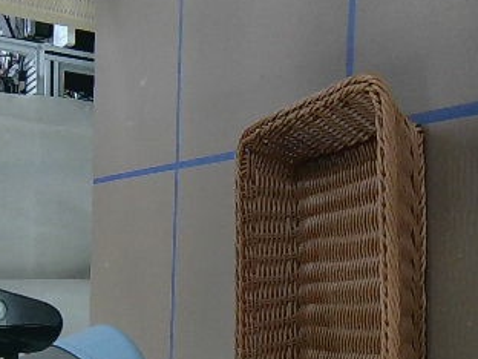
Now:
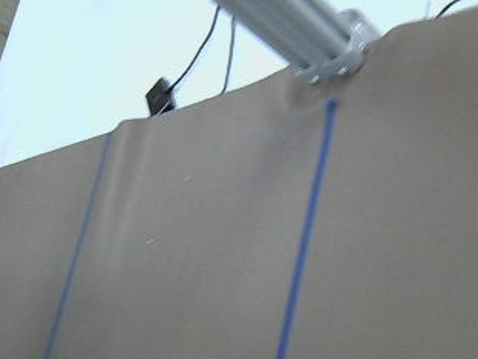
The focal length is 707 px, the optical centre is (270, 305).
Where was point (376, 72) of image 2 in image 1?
out of view
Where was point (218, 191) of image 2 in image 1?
out of view
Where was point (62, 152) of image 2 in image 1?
out of view
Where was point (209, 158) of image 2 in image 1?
out of view
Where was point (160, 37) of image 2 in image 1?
out of view
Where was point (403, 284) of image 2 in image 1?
out of view
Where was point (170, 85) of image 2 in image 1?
out of view
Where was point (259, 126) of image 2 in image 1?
out of view
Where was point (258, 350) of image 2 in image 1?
out of view
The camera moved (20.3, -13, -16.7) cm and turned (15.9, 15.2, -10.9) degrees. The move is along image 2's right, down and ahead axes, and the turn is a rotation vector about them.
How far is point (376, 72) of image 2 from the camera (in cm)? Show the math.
Same point in image 1: out of view, so can't triangulate
Estimated depth ~ 63.6 cm
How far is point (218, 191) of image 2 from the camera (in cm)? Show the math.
Same point in image 1: out of view, so can't triangulate
Estimated depth ~ 74.7 cm
